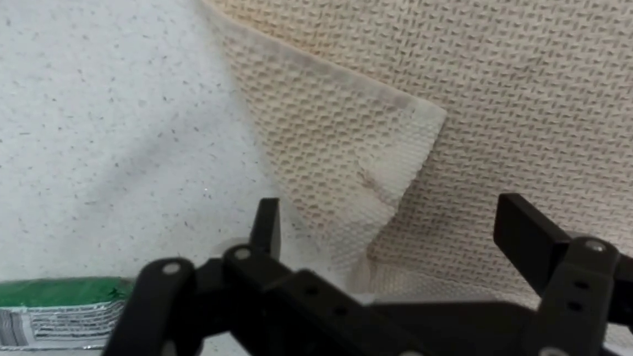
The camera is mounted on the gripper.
camera to point (239,73) distance pls
(in meters) Tell me briefly.
The camera sees point (239,73) at a depth of 0.172 m.

Range to point (473,68)? (in meters) Tell me briefly.
In camera coordinates, point (473,68) has a depth of 0.180 m.

Say the depth of point (601,16). (in meters) Tell me briefly.
The photo places point (601,16) at a depth of 0.164 m.

